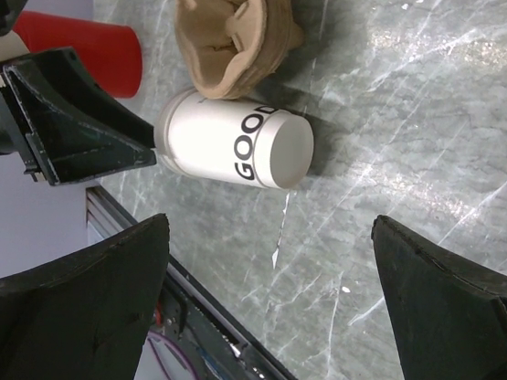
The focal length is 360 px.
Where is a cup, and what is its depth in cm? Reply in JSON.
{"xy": [237, 142], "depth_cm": 28.0}
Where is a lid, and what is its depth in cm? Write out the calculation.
Pixel: (284, 142)
Endpoints: (278, 187), (289, 113)
Apparent size = √((289 - 278)² + (187 - 113)²) = 75 px
Real size ≈ 5.8 cm
Depth = focal length · real size / apparent size = 360 · 5.8 / 75 = 27.8 cm
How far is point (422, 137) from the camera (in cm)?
24.7
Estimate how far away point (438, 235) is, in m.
0.249
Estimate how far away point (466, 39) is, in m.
0.219
